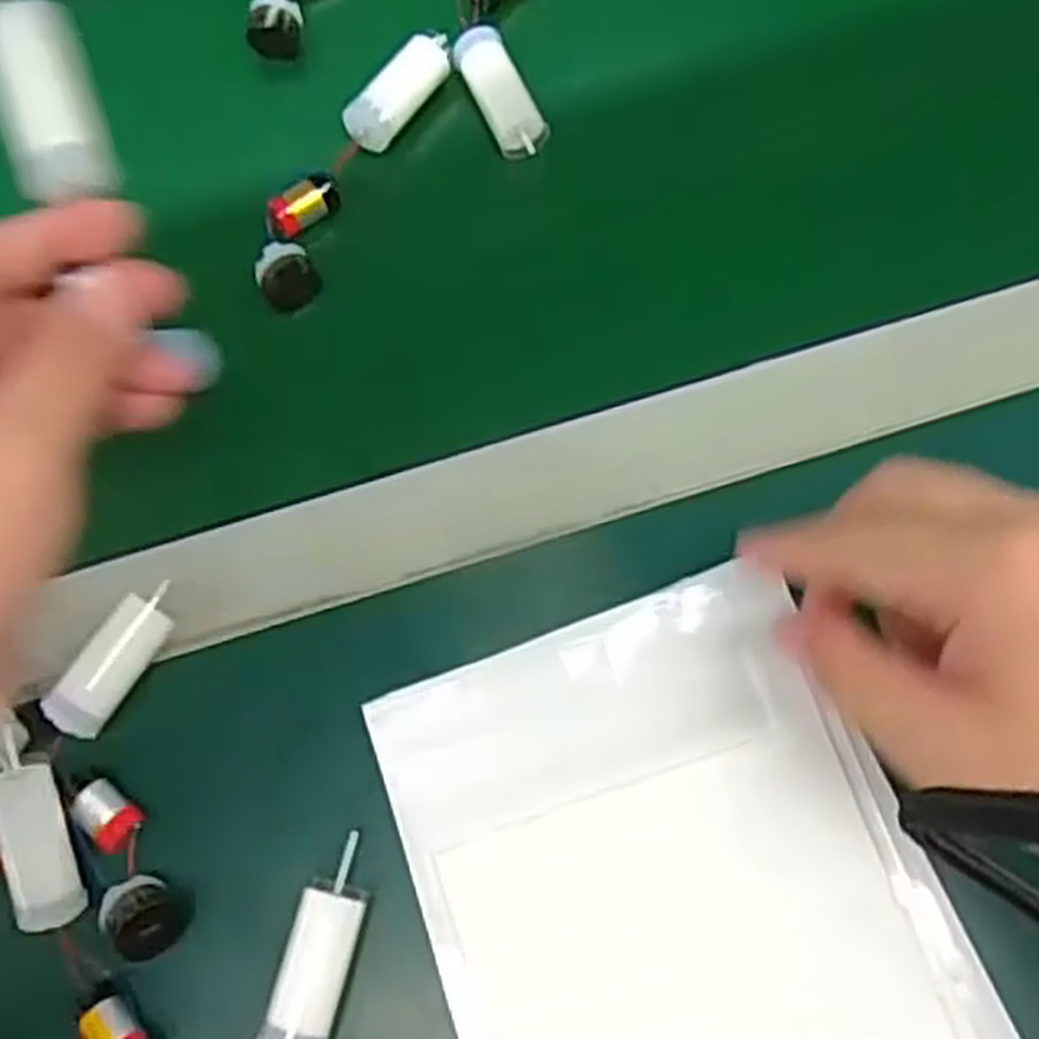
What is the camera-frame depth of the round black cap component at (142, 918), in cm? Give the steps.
Edge pixels: (97, 917), (187, 917)
Actual span across the view ≈ 2.8 cm
Span in pixels = 187 - 97 = 90 px
Focal length ≈ 1080 px
Distance = focal length · actual span / span in pixels = 1080 · 2.8 / 90 = 33.6 cm
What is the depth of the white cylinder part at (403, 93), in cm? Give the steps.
Edge pixels: (446, 36), (350, 139)
Actual span across the view ≈ 5.7 cm
Span in pixels = √((446 - 350)² + (139 - 36)²) = 141 px
Distance = focal length · actual span / span in pixels = 1080 · 5.7 / 141 = 43.7 cm
